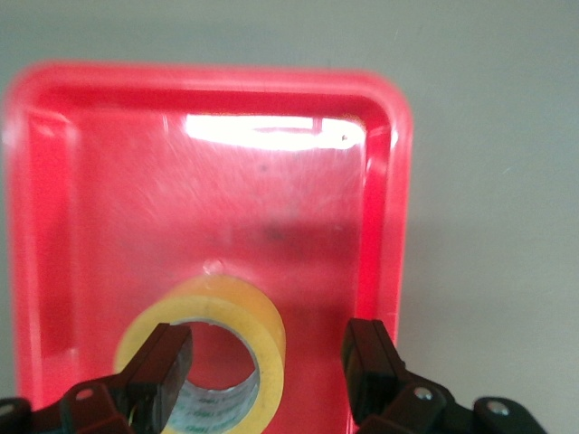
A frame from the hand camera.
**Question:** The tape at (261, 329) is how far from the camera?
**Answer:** about 200 millimeters

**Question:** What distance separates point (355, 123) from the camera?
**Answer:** about 247 millimeters

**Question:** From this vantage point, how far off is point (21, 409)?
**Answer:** about 101 millimeters

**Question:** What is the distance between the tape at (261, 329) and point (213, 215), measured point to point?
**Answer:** about 97 millimeters

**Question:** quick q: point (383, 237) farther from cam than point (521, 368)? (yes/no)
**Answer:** no

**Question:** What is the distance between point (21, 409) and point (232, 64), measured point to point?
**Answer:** about 223 millimeters

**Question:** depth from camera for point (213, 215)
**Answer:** about 258 millimeters

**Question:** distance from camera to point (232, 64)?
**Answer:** about 247 millimeters

